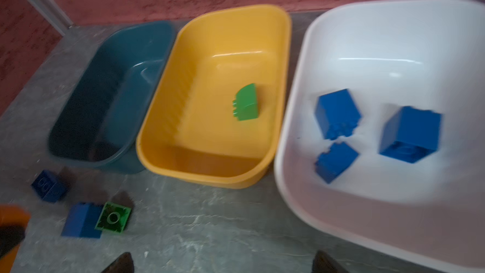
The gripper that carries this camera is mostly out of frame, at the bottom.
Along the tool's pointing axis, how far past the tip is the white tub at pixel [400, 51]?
Approximately 19.2 cm.

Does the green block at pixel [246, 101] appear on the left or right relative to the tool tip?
Right.

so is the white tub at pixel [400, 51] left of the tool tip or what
No

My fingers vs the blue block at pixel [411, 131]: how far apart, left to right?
About 18.3 cm right.

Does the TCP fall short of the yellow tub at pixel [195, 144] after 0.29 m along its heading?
No

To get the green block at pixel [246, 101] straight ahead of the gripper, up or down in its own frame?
Go up.

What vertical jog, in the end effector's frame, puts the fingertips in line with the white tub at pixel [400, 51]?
Move 9.6 cm up.

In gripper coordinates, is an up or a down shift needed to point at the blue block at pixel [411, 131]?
Shift up.

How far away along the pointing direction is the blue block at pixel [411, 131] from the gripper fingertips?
10.3 cm ahead.

